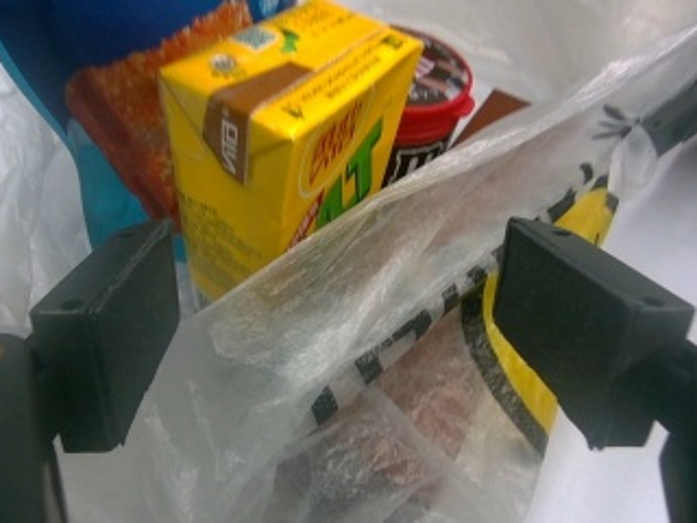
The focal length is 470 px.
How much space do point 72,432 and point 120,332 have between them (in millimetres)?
18

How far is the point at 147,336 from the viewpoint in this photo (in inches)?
3.45

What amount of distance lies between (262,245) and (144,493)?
0.08 meters

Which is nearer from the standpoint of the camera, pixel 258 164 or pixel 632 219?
pixel 258 164

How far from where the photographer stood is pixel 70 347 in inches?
2.68

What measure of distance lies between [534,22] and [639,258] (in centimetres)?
15.9

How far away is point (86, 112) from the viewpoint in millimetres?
124

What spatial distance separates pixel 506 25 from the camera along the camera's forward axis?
31.3cm

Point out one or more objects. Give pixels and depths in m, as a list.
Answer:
- blue snack packet [107, 120]: 0.127 m
- red-lidded round tub [434, 92]: 0.181 m
- yellow drink carton [286, 136]: 0.104 m

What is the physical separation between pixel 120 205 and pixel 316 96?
8.6 centimetres

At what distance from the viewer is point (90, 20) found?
10.6 centimetres

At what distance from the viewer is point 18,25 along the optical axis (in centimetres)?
9.8

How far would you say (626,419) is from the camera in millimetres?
81

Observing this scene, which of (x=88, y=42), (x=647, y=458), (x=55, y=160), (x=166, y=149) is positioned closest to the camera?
(x=88, y=42)

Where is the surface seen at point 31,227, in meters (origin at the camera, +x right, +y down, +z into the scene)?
(-0.145, -0.016, 0.203)

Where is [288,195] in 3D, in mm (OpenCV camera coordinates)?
(-15, -17, 118)

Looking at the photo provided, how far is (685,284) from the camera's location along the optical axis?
24.9 centimetres

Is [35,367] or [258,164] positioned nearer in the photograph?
[35,367]
